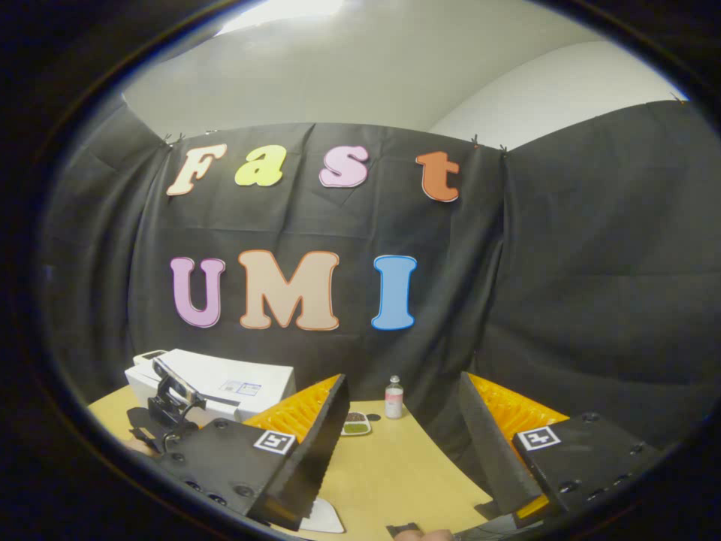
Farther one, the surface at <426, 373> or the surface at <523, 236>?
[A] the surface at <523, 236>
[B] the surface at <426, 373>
[B] the surface at <426, 373>
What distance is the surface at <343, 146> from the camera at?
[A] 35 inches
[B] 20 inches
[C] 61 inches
[A] 35 inches
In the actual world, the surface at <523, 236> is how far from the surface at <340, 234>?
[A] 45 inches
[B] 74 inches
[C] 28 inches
[C] 28 inches
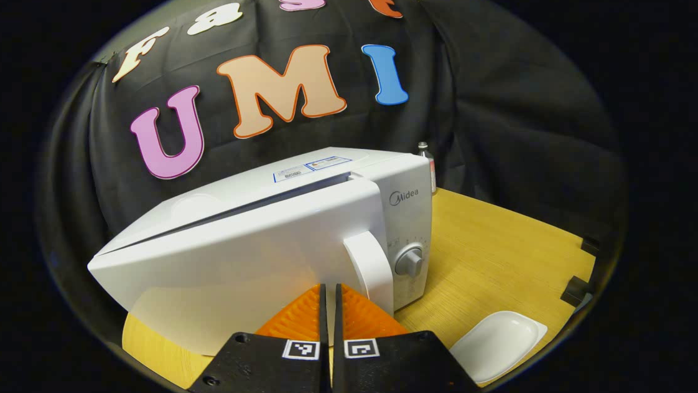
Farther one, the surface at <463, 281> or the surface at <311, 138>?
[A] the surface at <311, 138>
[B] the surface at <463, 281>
[A] the surface at <311, 138>
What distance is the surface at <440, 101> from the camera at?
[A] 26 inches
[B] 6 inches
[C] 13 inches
[A] 26 inches
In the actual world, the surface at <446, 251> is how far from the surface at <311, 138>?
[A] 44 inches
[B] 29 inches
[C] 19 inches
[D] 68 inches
[C] 19 inches
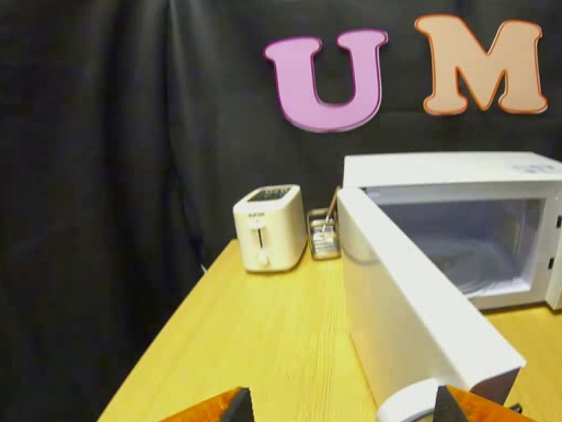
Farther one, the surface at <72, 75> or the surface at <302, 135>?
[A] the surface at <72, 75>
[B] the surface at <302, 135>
[B] the surface at <302, 135>
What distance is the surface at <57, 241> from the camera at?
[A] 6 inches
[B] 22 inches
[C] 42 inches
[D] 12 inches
[B] 22 inches
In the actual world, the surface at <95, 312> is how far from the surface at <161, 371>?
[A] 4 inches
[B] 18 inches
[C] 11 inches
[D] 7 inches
[C] 11 inches
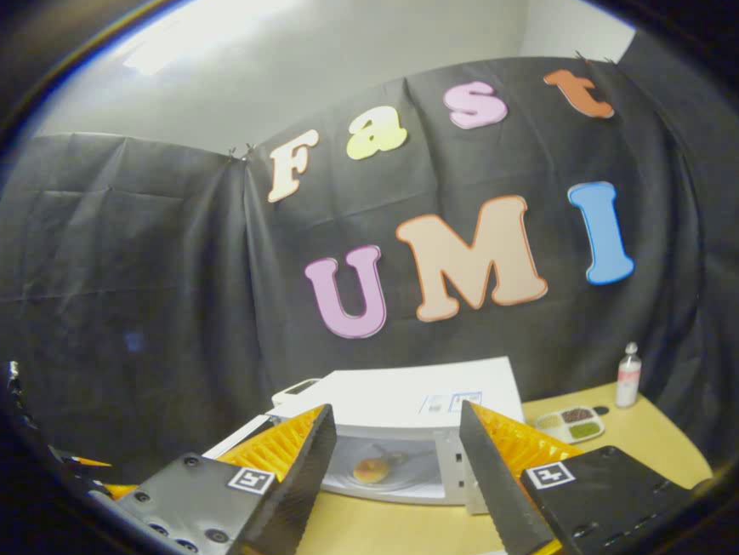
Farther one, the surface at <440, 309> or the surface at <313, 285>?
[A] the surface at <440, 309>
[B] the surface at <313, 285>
[B] the surface at <313, 285>
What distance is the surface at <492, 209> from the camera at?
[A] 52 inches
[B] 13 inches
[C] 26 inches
[C] 26 inches
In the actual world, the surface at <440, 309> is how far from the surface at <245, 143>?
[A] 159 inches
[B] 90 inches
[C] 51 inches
[C] 51 inches
